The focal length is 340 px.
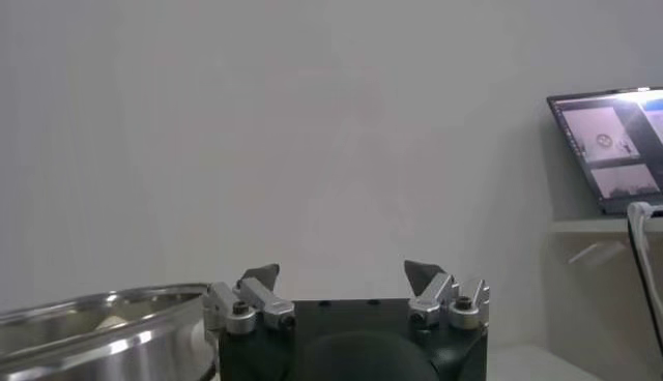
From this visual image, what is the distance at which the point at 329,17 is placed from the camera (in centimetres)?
69.3

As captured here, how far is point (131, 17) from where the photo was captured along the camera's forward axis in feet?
2.188

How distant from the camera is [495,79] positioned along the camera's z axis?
703 millimetres

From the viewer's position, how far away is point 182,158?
0.653 meters

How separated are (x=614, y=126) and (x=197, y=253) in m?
0.827

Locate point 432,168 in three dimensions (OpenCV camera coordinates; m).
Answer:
(0.193, -0.052, 0.682)

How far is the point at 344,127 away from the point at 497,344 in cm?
51.4

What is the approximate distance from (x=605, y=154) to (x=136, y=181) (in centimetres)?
87.3

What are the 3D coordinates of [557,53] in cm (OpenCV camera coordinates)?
(46.5, -29.5, 71.1)

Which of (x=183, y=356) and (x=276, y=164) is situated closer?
(x=183, y=356)

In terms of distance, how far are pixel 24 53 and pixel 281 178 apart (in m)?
0.540

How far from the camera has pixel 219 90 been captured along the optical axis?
2.190 feet

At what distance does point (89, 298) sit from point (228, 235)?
9.63 inches

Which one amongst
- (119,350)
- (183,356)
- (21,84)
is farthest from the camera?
(21,84)

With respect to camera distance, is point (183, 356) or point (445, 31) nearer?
point (183, 356)

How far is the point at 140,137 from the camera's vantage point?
0.650 m

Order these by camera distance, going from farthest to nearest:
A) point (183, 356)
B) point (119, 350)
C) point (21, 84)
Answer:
1. point (21, 84)
2. point (183, 356)
3. point (119, 350)

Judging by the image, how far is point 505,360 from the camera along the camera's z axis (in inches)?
22.77

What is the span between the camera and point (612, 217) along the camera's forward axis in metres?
0.579

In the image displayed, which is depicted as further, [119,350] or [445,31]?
[445,31]

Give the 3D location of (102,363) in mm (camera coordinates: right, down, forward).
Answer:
(-161, 117, 234)

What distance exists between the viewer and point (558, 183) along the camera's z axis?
69.0cm

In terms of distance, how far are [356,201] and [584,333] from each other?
1.704 feet
